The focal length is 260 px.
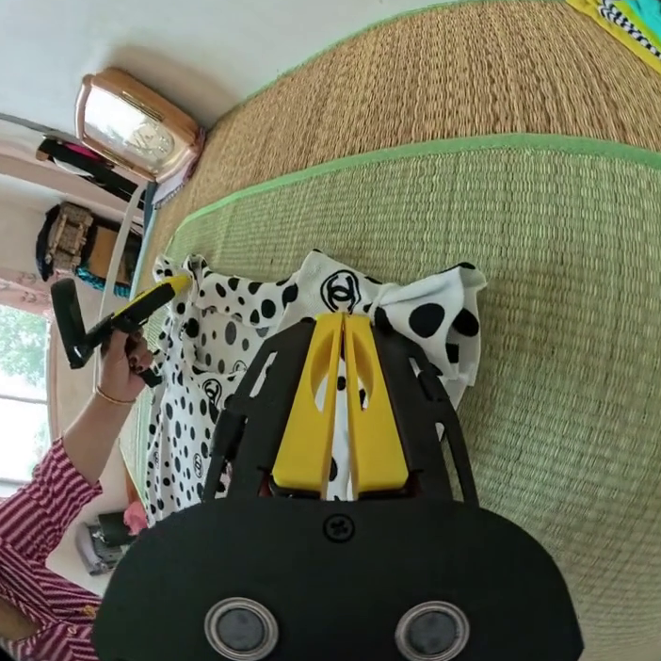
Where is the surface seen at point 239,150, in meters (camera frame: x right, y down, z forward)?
(-0.123, -0.241, 0.292)

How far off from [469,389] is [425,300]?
4.7 centimetres

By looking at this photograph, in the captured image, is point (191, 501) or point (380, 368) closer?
point (380, 368)

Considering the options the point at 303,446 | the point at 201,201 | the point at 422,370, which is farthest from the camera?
the point at 201,201

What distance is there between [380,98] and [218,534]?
0.260m

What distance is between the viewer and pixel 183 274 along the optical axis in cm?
29.7

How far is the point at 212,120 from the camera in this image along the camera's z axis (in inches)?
14.52

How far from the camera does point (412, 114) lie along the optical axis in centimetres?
13.9

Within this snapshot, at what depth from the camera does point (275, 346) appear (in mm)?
99

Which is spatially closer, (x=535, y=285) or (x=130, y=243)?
(x=535, y=285)

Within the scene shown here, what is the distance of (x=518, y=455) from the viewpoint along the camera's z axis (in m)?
0.090

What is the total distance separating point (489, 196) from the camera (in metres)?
0.109

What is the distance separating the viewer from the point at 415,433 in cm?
6.9

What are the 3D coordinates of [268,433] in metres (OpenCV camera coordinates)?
(-0.018, 0.029, 0.070)

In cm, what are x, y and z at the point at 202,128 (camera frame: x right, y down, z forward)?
(-24.2, -37.9, 37.3)

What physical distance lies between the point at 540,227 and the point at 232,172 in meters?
0.338

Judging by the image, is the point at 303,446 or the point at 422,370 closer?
the point at 303,446

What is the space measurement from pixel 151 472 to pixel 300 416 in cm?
47.1

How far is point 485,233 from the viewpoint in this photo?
0.361 feet

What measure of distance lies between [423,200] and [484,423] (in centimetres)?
12.0

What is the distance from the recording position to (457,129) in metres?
0.120

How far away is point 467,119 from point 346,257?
120 mm

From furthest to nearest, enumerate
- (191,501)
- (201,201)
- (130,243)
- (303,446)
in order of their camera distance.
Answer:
(130,243) > (201,201) > (191,501) > (303,446)
